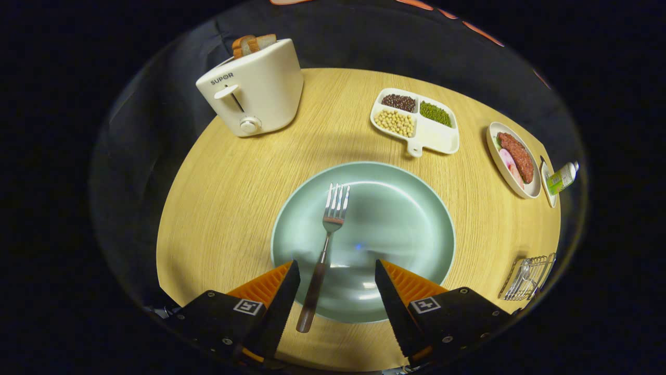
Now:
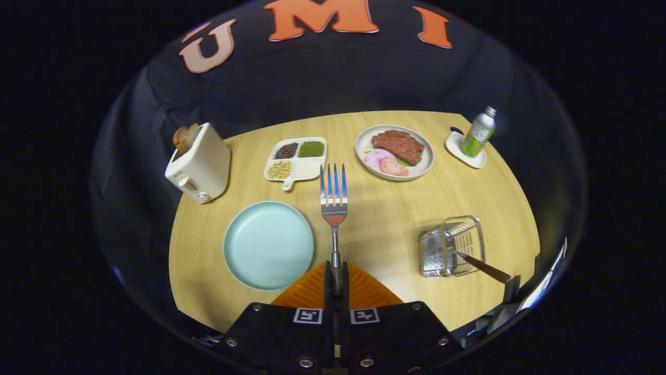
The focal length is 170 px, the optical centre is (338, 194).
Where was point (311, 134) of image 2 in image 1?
[427, 95]
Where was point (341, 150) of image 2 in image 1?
[465, 130]
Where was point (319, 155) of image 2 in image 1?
[448, 125]
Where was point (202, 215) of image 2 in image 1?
[235, 155]
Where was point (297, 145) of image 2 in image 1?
[415, 101]
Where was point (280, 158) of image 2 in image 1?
[392, 107]
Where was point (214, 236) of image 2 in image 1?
[248, 198]
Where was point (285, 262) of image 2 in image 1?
hidden
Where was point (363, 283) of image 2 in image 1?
on the gripper
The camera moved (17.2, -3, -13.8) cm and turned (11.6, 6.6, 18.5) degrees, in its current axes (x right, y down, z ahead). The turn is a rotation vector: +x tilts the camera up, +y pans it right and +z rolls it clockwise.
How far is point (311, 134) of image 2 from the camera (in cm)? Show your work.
Match in image 1: (427, 95)
Lens distortion: too large to triangulate
Estimated depth ≈ 50.4 cm
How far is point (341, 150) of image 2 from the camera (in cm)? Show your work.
Match in image 1: (465, 130)
Lens distortion: too large to triangulate
Estimated depth ≈ 44.5 cm
